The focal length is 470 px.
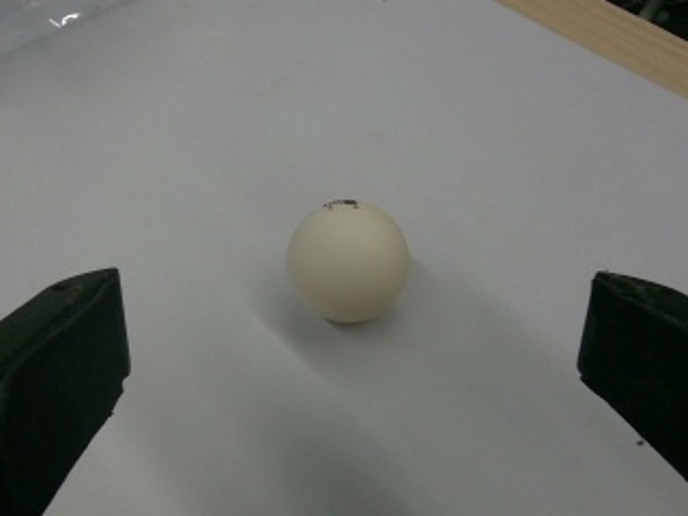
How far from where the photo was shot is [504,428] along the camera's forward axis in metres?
0.155

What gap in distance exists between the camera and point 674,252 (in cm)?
19.7

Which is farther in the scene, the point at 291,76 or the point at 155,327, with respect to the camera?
the point at 291,76

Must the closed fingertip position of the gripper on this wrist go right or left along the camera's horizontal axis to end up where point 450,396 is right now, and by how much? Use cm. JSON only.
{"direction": "right", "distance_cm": 3.4}

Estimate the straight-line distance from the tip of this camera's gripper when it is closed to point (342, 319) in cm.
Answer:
4.2

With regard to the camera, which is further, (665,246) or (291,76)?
(291,76)

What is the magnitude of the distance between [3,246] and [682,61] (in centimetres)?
37.6

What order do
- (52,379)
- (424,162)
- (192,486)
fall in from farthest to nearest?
(424,162) > (192,486) > (52,379)

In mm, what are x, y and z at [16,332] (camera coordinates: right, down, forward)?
(-46, 10, 62)

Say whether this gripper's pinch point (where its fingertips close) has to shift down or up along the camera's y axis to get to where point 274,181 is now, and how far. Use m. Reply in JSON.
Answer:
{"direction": "up", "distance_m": 0.038}

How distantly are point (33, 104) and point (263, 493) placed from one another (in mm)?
193

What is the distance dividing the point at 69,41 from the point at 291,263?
6.97 inches

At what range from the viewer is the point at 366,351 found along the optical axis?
16.2 centimetres

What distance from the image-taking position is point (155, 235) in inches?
6.90

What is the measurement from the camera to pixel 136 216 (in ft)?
0.585

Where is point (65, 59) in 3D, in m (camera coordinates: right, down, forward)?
(-0.135, -0.097, 0.217)

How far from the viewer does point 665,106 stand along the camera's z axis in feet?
0.790

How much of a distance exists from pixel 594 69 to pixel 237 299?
21.9 centimetres

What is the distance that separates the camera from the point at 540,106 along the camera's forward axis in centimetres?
23.3

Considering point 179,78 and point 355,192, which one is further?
point 179,78

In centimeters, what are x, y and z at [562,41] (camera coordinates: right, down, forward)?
(11.8, -11.7, 26.0)

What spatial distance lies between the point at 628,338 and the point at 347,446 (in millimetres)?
91

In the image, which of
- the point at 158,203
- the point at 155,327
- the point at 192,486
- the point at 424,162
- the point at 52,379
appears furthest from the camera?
the point at 424,162

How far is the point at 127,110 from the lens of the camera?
205 millimetres

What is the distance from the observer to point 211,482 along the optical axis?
0.136 m

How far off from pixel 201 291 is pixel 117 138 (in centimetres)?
8.5

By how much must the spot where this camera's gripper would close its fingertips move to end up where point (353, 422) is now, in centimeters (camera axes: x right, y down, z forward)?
(0.2, 4.6, 3.7)
